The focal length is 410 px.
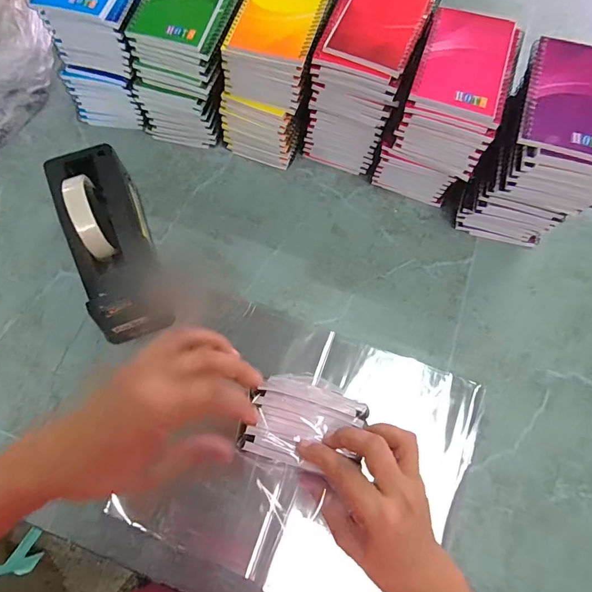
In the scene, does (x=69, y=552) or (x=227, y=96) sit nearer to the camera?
(x=227, y=96)

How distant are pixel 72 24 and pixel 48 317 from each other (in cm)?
33.6

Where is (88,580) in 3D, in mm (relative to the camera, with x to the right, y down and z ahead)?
(-575, 783, 1153)

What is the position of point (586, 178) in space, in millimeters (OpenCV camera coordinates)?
(264, -107, 378)

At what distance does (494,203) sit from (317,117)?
0.225 metres

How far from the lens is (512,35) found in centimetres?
41.9

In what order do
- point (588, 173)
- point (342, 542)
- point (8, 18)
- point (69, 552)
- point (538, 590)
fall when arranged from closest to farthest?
point (342, 542) → point (588, 173) → point (538, 590) → point (8, 18) → point (69, 552)

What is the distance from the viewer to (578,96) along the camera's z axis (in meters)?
0.377

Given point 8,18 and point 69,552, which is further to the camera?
point 69,552

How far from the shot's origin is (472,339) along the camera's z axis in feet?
1.584

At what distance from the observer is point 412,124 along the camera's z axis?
41.5cm

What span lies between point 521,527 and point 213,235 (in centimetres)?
46.2

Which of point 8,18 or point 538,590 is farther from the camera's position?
point 8,18

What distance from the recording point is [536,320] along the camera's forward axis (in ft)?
1.614

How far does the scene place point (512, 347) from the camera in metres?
0.480

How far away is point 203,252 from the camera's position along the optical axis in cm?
51.2

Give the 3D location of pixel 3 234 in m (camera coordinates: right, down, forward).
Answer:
(-0.377, -0.079, 0.520)

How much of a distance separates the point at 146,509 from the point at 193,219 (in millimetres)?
333

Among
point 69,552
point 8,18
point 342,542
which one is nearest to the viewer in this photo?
point 342,542

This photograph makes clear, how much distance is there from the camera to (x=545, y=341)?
19.13 inches

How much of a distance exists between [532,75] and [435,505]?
0.423 metres

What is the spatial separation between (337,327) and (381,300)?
63mm

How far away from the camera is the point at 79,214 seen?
1.291 ft
